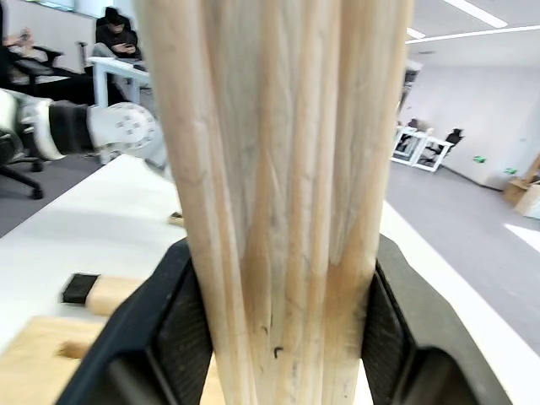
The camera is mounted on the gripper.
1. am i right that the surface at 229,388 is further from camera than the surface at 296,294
Yes.
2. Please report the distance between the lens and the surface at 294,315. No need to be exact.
About 0.07 metres.
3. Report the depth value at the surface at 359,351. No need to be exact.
About 0.08 metres.
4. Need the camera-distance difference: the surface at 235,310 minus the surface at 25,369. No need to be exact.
About -0.10 metres.
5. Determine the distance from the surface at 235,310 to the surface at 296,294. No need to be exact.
About 0.02 metres.
